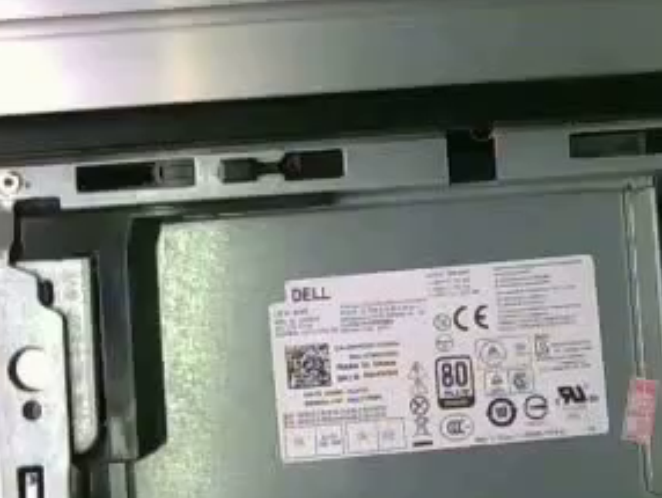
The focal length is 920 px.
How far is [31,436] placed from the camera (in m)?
0.208

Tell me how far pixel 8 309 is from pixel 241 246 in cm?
5.3

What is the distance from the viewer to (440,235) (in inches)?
8.46

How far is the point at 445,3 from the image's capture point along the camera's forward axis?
373 mm

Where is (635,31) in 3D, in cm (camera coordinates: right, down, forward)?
(12.5, -9.0, 36.5)

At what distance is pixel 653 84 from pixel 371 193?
0.228ft

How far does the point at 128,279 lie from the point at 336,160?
2.15 inches

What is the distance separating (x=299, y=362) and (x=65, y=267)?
5.6 cm

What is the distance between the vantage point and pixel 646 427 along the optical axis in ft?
0.689

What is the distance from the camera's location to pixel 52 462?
208 millimetres

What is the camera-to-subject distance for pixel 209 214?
0.219 metres

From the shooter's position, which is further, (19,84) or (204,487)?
(19,84)

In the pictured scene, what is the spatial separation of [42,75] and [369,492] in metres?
0.249

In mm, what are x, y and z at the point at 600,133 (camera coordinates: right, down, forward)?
(62, -26, 204)

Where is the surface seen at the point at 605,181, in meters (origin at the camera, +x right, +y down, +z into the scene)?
(0.065, -0.016, 0.210)

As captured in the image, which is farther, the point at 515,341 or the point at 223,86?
the point at 223,86

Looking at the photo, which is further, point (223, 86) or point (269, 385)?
point (223, 86)

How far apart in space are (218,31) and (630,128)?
220 millimetres

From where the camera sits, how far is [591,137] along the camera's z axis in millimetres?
204

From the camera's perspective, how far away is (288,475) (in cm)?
21.7

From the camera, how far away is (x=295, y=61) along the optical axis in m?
0.378
